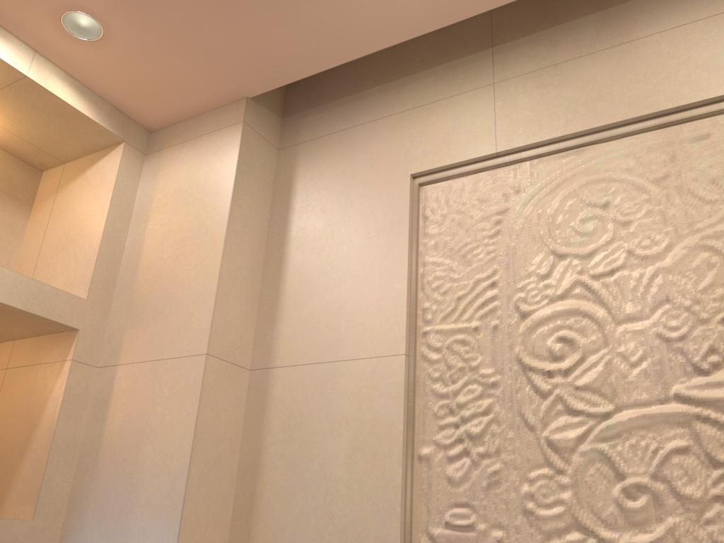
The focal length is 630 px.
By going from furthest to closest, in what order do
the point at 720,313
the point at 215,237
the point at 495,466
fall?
the point at 215,237 > the point at 495,466 > the point at 720,313

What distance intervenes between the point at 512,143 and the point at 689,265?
457 millimetres

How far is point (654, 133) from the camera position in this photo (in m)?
1.26

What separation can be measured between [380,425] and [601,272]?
536 mm

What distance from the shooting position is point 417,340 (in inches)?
53.5

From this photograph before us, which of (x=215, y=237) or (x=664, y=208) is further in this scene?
(x=215, y=237)

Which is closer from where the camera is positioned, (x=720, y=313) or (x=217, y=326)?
(x=720, y=313)

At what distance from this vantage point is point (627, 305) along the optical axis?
3.83ft

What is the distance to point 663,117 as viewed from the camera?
1254 millimetres

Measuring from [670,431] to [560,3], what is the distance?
0.99 metres

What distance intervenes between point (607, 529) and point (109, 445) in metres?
1.09

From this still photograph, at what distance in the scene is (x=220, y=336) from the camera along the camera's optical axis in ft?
4.79

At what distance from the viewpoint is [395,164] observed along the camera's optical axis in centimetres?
154

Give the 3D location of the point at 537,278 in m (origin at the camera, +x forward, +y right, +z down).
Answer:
(1.27, 0.36, 0.02)

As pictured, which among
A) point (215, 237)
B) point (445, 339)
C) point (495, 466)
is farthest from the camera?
point (215, 237)

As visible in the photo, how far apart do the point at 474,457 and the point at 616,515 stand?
0.27 metres

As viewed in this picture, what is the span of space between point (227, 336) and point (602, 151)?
93 cm

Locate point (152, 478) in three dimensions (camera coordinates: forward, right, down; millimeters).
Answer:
(1361, -455, 449)

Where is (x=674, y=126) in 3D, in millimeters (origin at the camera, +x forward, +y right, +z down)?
(1246, 620, -287)

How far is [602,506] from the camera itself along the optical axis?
1064mm

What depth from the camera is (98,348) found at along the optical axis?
161cm

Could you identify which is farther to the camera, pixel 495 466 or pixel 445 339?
pixel 445 339

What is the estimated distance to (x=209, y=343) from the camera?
4.69 feet
